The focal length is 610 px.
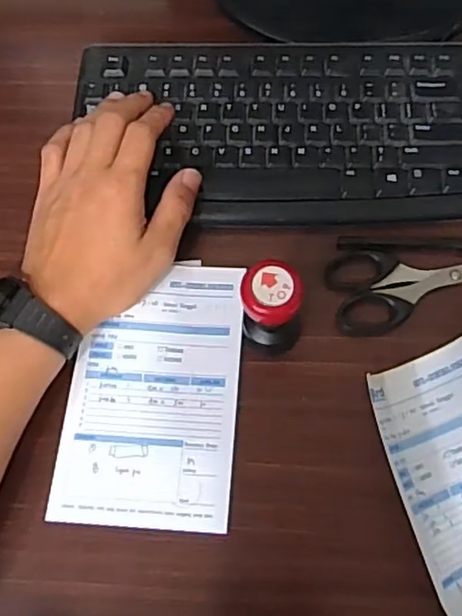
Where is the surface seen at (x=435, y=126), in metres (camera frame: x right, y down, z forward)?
(0.148, -0.132, 0.426)

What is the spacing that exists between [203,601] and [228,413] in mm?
102

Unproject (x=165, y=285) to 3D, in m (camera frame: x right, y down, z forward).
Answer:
(-0.044, -0.017, 0.418)

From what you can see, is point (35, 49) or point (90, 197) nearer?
point (90, 197)

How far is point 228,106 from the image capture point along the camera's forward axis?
44.3 cm

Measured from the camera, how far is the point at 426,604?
0.330m

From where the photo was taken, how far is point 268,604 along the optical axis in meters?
0.348

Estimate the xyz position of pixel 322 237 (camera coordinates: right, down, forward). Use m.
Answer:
(0.064, -0.051, 0.422)

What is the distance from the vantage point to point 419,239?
0.413 m

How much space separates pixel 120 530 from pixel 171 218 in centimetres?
18.8

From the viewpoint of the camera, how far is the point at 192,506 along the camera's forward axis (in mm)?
371

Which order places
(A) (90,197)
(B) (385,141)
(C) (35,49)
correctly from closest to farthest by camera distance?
1. (A) (90,197)
2. (B) (385,141)
3. (C) (35,49)

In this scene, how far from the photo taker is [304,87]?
0.444 metres

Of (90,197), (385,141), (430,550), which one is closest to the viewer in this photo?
(430,550)

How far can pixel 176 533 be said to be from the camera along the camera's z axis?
368 mm

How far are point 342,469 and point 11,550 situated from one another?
0.195 m

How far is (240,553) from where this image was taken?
36.0cm

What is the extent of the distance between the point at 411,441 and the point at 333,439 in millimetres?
51

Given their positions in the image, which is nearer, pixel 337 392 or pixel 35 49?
pixel 337 392

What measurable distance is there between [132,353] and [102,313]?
3.6 cm

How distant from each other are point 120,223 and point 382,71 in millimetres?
236

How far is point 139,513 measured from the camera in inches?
14.70

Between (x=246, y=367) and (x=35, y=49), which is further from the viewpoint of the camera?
(x=35, y=49)
